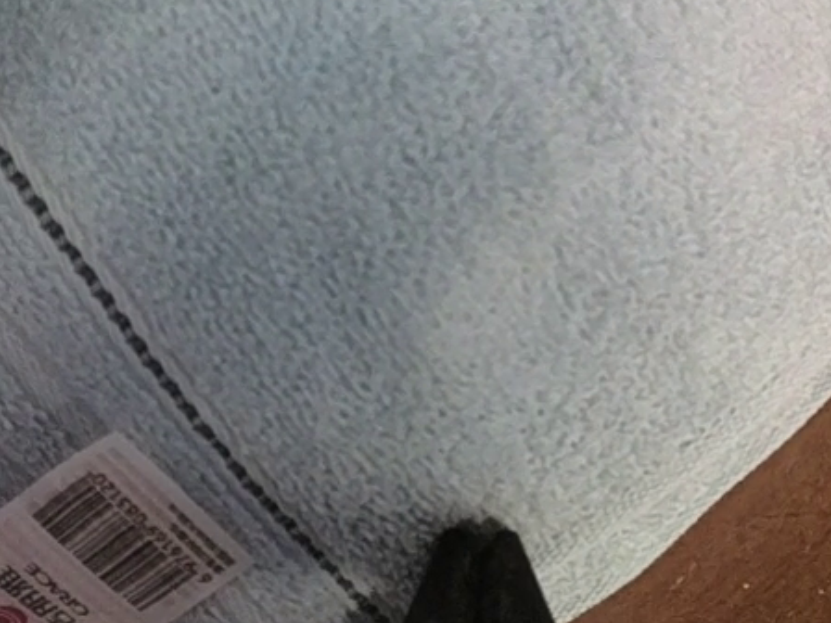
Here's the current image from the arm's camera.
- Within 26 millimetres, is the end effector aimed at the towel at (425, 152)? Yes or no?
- no
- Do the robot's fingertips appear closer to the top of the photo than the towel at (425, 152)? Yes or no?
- no
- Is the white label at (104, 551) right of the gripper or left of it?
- left
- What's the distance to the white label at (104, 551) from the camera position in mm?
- approximately 78 millimetres
